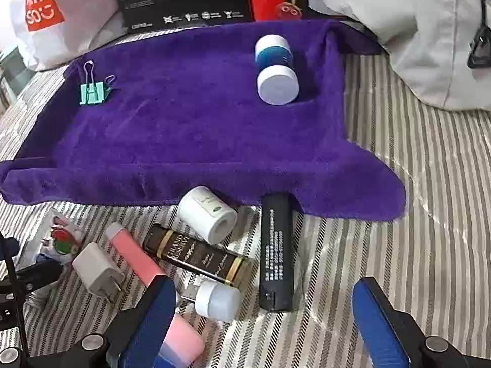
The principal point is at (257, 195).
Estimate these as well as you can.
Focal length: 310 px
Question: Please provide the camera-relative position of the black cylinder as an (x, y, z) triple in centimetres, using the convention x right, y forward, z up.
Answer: (0.7, 19.1, -3.2)

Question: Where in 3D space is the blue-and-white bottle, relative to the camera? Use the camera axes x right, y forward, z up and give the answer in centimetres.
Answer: (1.0, 24.5, 10.7)

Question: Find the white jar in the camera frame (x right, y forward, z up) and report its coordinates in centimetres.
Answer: (-3.6, 19.6, -0.9)

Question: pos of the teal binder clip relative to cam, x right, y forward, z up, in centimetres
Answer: (-20.4, 31.4, 12.8)

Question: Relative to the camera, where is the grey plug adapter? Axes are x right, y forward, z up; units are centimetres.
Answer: (-11.5, 18.7, -4.9)

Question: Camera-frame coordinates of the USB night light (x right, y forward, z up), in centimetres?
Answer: (-2.8, 17.2, -5.7)

